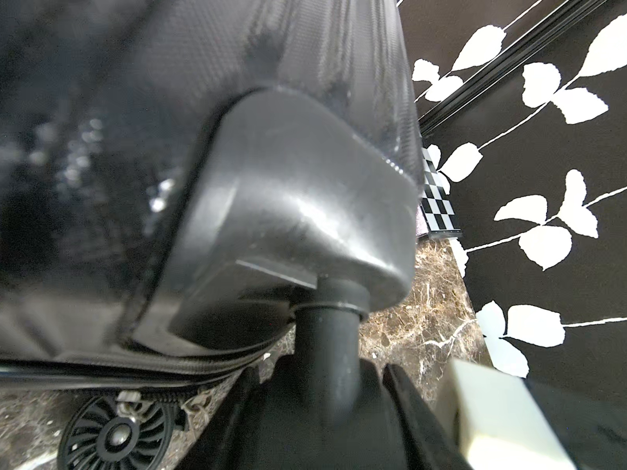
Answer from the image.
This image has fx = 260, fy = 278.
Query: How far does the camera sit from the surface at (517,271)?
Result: 52.5 centimeters.
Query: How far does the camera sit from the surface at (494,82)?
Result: 56.1 centimeters.
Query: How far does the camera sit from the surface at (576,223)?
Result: 45.8 centimeters.
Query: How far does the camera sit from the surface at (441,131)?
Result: 64.9 centimeters.
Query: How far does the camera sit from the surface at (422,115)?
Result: 66.5 centimeters.
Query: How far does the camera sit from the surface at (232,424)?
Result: 6.7 centimeters.
